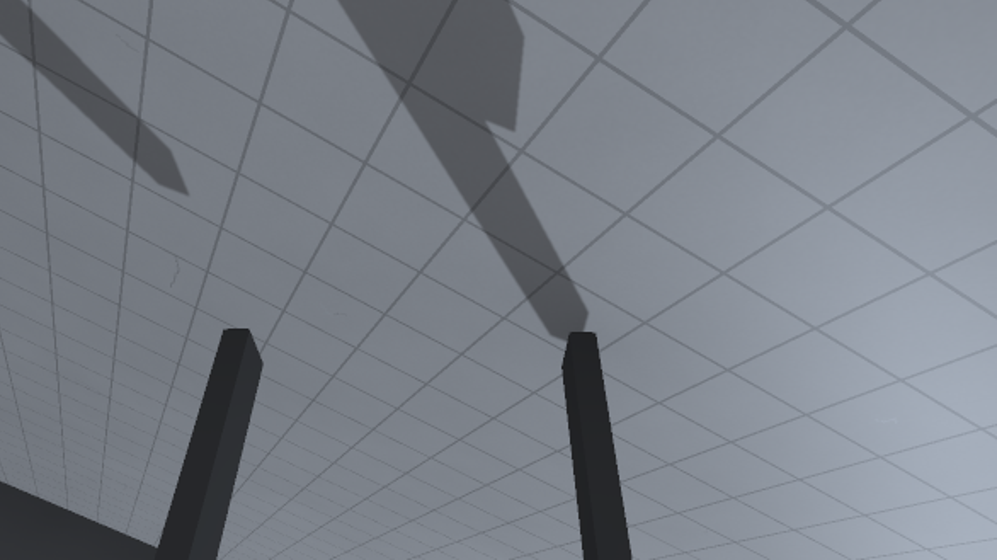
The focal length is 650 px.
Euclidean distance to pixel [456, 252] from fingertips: 2.3 centimeters
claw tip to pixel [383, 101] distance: 5.3 centimeters
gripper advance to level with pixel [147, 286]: 3.2 centimeters
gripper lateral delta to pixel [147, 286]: left by 7.3 centimeters
